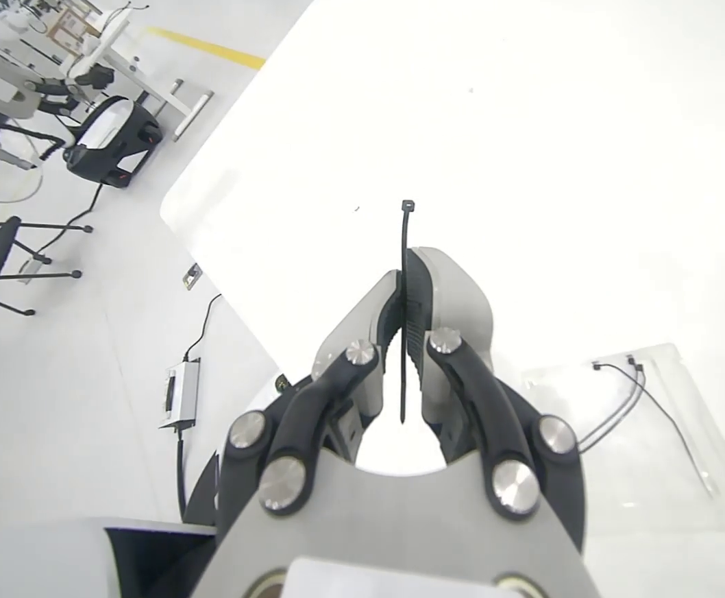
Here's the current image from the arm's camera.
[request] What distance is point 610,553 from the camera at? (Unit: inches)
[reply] 7.5 in
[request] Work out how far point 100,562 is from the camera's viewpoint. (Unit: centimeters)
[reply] 39.6 cm
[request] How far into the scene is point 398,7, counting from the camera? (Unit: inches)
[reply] 17.9 in
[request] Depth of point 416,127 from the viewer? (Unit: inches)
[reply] 14.5 in
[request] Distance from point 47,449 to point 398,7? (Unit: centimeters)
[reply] 273.0 cm
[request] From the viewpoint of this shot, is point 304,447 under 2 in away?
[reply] No
